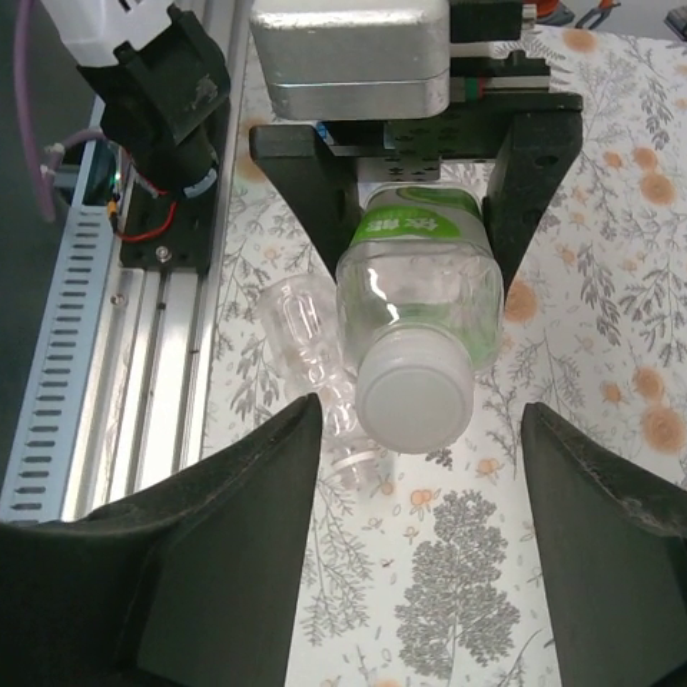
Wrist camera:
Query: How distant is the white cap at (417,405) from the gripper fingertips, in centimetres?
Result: 0.3cm
